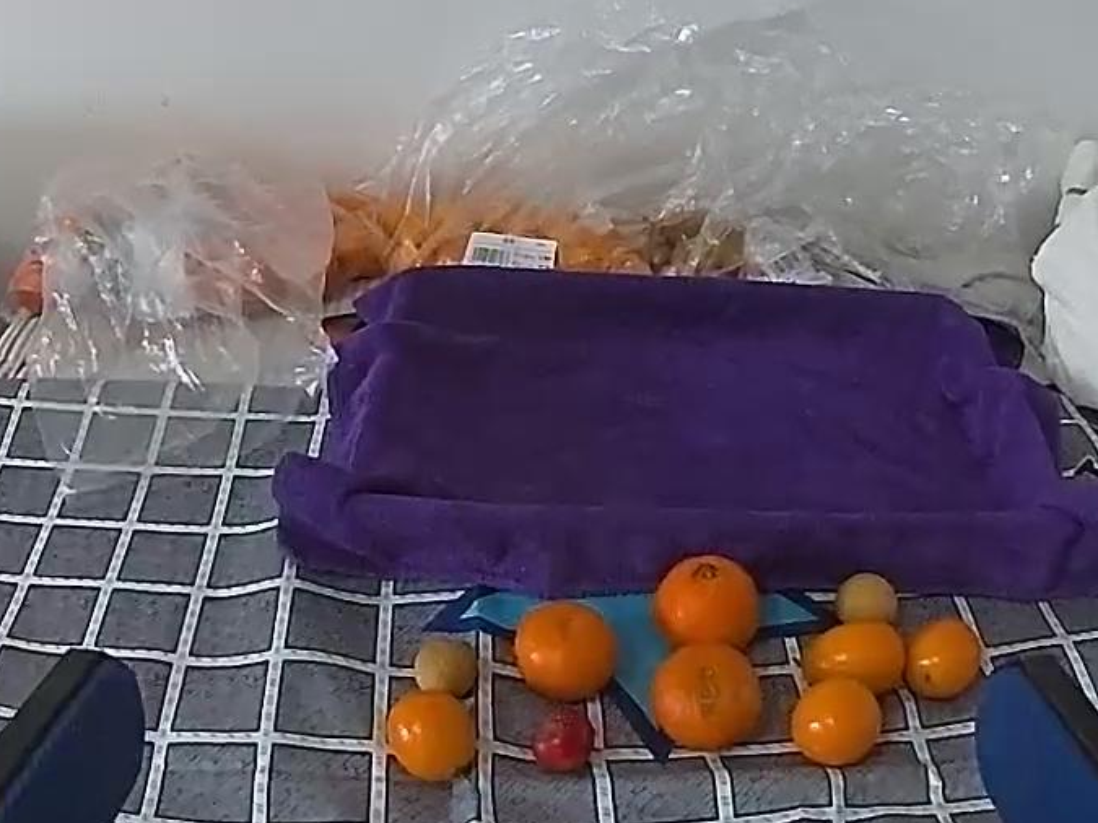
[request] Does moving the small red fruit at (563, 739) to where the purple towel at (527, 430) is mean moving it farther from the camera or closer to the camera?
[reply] Farther.
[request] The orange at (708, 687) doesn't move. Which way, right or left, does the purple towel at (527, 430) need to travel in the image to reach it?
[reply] Right.
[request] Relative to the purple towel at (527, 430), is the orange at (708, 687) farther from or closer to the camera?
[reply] Closer.
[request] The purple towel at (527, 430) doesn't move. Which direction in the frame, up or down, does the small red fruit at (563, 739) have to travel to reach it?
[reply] Up.
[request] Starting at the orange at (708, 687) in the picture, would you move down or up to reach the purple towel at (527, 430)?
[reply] Up.
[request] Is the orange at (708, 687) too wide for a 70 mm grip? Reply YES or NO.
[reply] NO.
